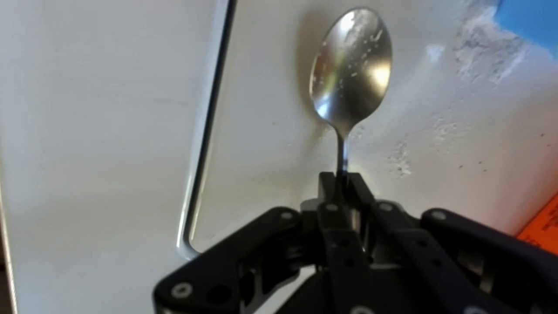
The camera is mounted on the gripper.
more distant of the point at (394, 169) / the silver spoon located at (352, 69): The point at (394, 169).
